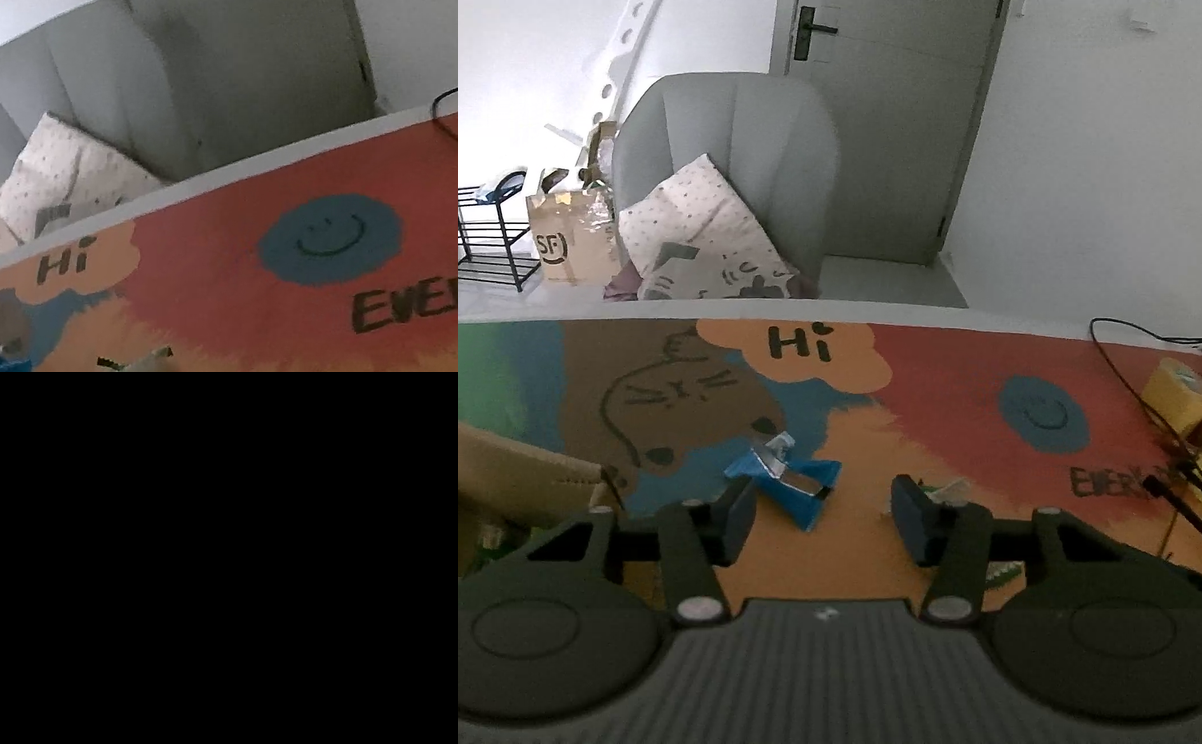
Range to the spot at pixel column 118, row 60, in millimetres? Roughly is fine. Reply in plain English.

About 906 mm.

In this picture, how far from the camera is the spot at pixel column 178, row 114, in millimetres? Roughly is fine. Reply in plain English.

Close to 872 mm.

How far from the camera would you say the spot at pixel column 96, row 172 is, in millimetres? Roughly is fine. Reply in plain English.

Its depth is about 917 mm.

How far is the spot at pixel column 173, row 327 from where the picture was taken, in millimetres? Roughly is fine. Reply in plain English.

Around 278 mm.

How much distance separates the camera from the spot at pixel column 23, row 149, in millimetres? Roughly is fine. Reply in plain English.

Roughly 918 mm from the viewpoint.

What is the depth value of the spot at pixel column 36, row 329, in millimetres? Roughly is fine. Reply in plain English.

Maybe 316 mm.

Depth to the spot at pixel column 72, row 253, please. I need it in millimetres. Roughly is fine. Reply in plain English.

It's roughly 389 mm from the lens.

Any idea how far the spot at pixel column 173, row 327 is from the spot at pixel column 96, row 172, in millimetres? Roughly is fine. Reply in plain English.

That's roughly 688 mm.

